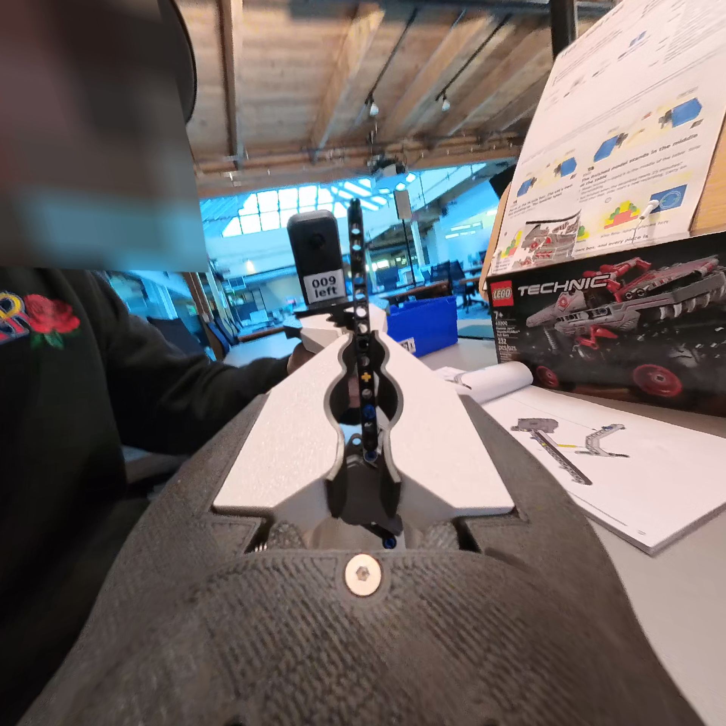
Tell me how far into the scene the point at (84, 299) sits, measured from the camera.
about 0.339m
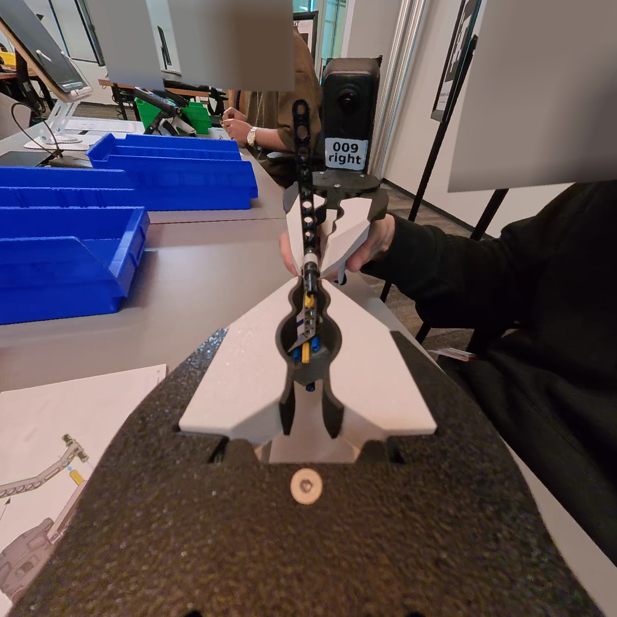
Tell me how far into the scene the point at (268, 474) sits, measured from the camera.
about 0.052m
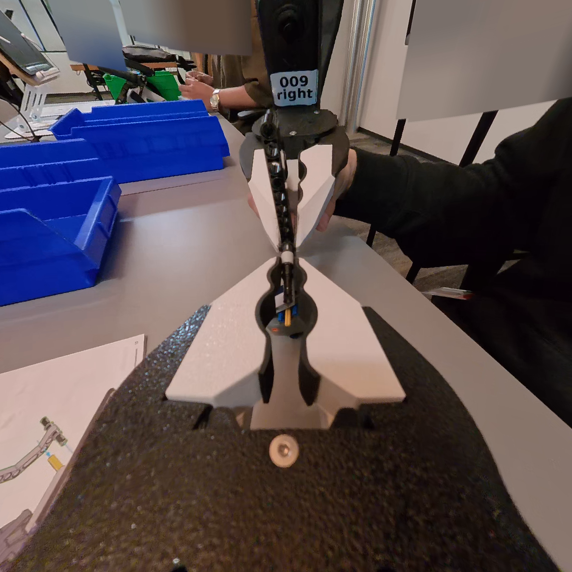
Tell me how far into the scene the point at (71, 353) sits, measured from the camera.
about 0.218m
